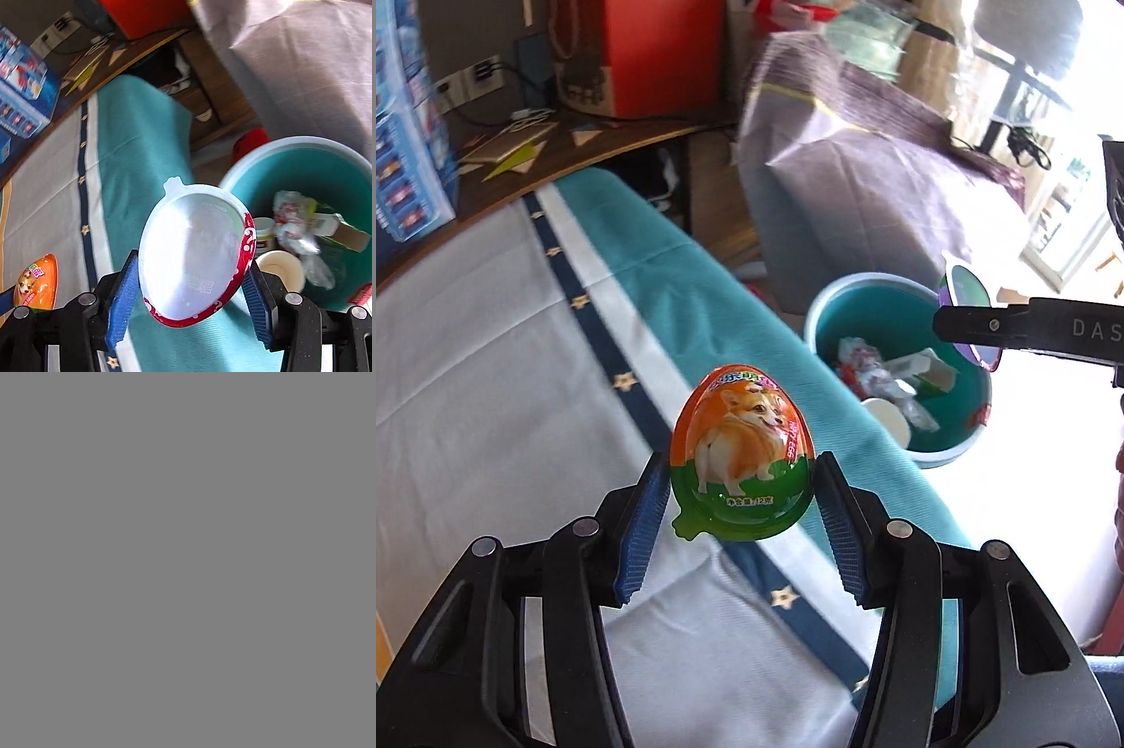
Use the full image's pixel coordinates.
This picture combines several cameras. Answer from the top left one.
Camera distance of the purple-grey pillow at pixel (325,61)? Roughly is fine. 0.26 metres
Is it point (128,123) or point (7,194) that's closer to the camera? point (128,123)
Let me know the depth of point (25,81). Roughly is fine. 0.44 metres
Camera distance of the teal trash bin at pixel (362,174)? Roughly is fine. 0.22 metres
